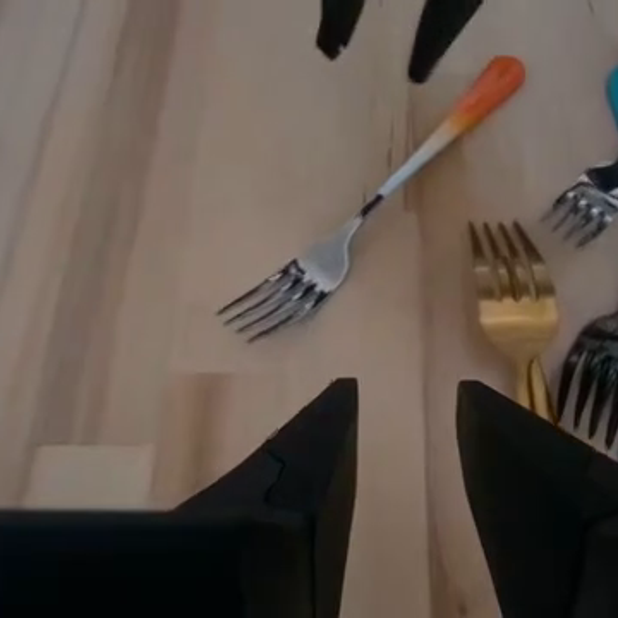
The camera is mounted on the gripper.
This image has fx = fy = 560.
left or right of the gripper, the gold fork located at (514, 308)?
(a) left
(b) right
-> b
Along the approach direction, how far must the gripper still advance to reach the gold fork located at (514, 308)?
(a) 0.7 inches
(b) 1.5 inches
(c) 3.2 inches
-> c
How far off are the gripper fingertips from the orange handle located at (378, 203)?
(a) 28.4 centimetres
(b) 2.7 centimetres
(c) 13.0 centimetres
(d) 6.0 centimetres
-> c
